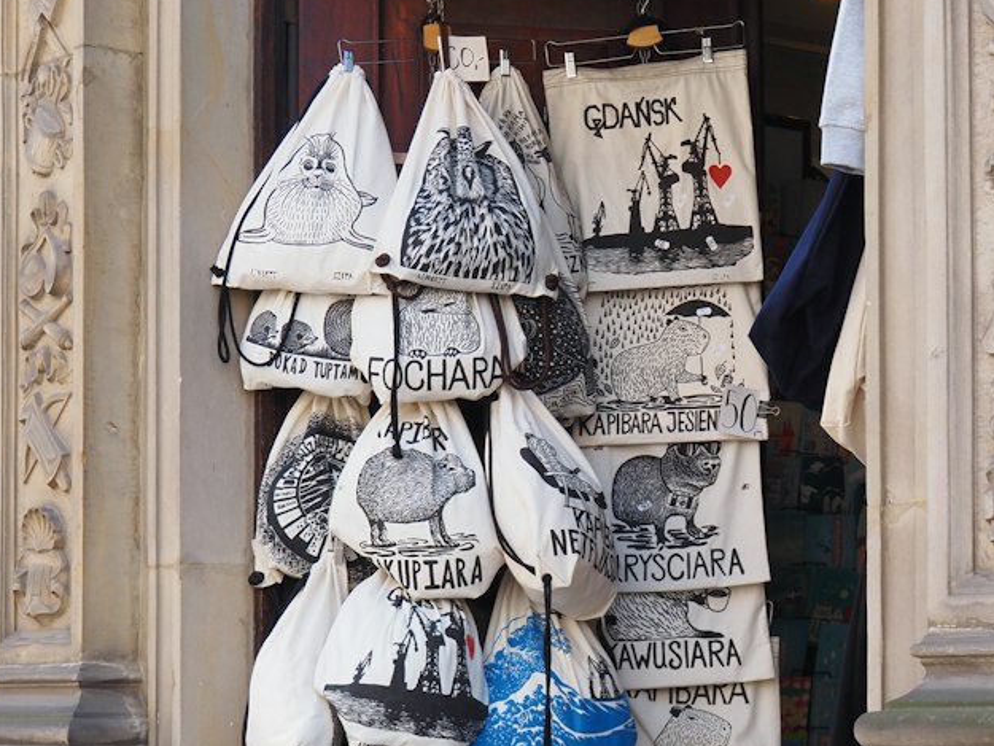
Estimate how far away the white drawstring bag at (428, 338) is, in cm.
526.6
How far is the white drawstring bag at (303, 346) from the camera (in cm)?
545.7
